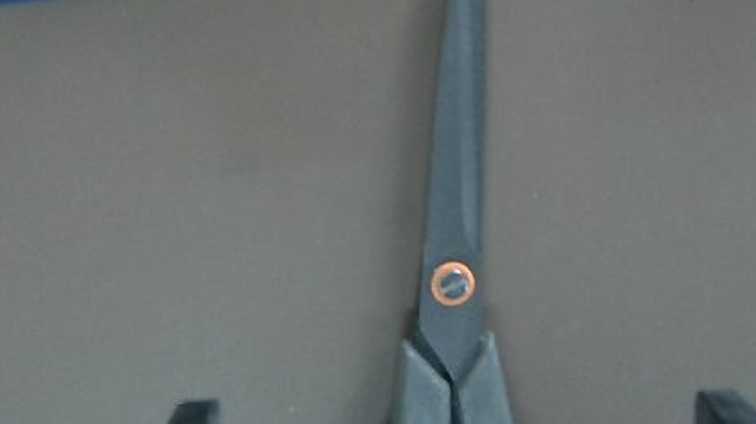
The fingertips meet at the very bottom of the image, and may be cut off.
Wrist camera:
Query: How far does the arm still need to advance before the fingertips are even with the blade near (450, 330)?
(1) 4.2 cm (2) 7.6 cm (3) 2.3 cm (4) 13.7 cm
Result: (1)
